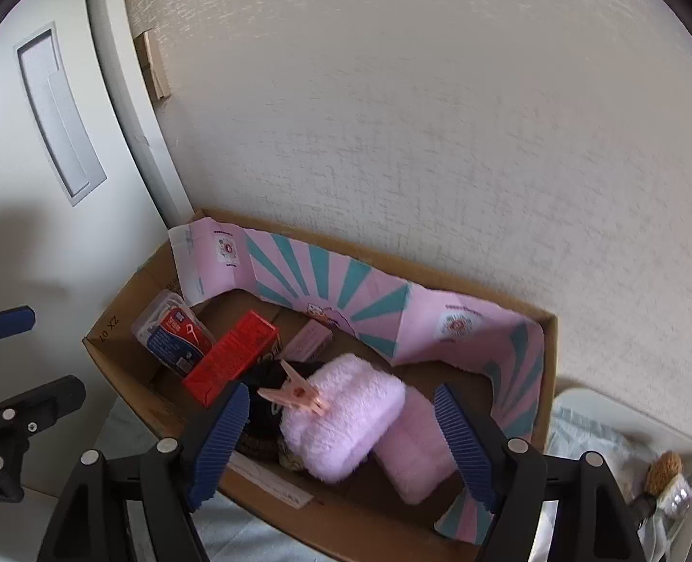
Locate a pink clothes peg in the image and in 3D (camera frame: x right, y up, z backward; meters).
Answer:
(299,393), at (-0.025, -0.061, -0.151)

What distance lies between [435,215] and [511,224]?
44 millimetres

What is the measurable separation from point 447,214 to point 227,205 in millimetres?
200

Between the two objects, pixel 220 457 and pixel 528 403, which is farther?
pixel 528 403

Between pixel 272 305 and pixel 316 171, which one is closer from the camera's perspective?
pixel 316 171

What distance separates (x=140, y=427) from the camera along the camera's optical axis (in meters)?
0.197

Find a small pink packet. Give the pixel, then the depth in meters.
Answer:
(311, 340), 0.235 meters

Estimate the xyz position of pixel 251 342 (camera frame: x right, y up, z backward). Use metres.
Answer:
(-0.071, -0.045, -0.209)

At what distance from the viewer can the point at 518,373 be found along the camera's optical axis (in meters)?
0.154

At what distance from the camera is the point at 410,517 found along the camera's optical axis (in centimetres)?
14.2

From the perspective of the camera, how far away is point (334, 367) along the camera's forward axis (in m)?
0.160

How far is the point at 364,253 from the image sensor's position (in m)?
0.192

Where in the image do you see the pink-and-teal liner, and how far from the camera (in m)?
(378, 311), 0.198 m

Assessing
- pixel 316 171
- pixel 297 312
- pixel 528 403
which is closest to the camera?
pixel 528 403

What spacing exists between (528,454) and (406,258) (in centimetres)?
14.7

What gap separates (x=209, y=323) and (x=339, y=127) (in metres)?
0.208

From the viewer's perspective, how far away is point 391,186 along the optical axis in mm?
164

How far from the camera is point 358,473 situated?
0.168 metres

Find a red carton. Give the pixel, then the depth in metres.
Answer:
[229, 359], 0.199 metres

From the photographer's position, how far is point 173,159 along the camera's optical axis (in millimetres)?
248

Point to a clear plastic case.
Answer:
[172,335]

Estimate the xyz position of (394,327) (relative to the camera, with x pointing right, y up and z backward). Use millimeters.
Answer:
(33, -31, -194)
